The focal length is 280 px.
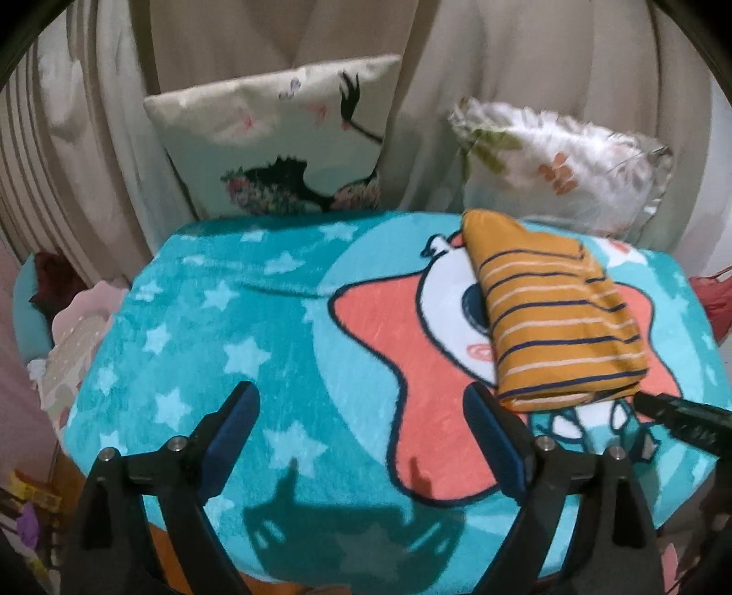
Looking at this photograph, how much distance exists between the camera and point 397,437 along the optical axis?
0.732 feet

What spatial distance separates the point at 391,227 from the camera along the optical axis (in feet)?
1.394

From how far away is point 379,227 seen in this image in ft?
1.394

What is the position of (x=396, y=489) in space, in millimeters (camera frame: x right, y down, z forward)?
(28, 149, 193)

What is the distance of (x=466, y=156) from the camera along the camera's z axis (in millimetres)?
368

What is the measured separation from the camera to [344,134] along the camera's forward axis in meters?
0.319

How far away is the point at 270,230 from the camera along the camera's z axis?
1.441 feet

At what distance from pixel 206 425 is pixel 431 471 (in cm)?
19.2

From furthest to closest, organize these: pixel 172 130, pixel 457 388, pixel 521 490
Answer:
1. pixel 172 130
2. pixel 457 388
3. pixel 521 490

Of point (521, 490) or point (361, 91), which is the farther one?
point (361, 91)

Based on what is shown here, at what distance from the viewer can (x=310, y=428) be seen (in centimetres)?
23.3

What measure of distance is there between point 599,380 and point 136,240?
0.853m

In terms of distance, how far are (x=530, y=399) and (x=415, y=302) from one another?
16.7cm

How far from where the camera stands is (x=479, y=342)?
28.2 centimetres

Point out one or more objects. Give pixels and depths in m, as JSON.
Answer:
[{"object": "teal cartoon blanket", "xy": [229, 330], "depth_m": 0.311}]

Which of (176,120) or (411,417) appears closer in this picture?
(411,417)

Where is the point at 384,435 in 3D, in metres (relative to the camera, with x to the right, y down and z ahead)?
(0.020, 0.113, 0.225)

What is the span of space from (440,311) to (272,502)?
260mm
